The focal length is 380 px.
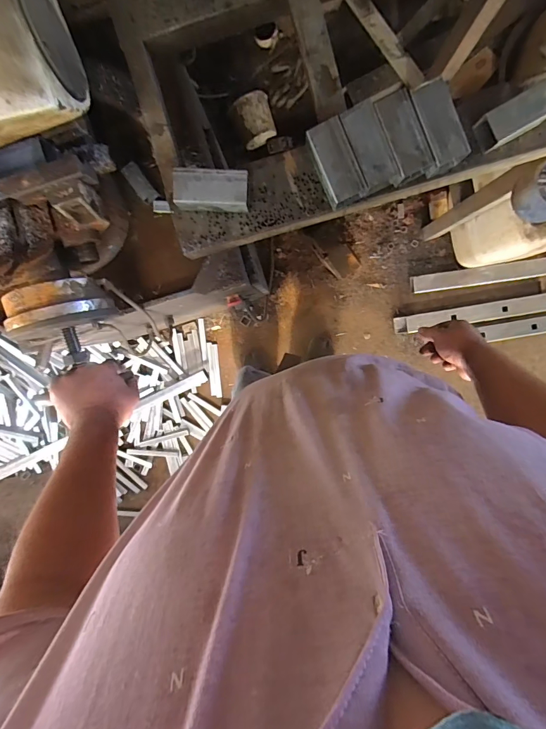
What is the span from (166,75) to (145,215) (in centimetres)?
23.0

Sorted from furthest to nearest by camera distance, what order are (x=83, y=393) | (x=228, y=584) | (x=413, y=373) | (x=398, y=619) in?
(x=83, y=393) > (x=413, y=373) > (x=228, y=584) > (x=398, y=619)

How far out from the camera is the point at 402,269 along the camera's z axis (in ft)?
4.379

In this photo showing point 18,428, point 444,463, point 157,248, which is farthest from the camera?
point 18,428

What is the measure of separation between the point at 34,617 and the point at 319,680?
0.845 feet

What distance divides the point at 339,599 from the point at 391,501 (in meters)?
0.063

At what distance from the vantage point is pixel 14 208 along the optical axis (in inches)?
22.58

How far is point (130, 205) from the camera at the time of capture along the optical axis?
724 millimetres

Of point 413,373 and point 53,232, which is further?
point 53,232

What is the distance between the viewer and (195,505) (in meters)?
0.273

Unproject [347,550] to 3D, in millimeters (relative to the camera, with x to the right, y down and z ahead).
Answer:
(42, 104, 215)

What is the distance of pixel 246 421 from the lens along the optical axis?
37.6cm

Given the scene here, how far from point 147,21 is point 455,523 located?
698 millimetres

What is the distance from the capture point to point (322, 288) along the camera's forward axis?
133.8cm

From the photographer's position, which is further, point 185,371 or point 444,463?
point 185,371

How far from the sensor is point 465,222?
1.147m

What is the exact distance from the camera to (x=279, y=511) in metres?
0.253

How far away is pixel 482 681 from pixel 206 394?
1314 mm

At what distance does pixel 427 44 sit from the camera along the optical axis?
44.72 inches

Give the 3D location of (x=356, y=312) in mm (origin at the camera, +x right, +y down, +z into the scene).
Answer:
(297, -183, 1358)

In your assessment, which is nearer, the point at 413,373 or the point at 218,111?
the point at 413,373

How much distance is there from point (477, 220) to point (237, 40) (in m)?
0.955

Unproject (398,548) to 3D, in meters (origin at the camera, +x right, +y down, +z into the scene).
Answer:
(0.066, 0.097, 0.204)
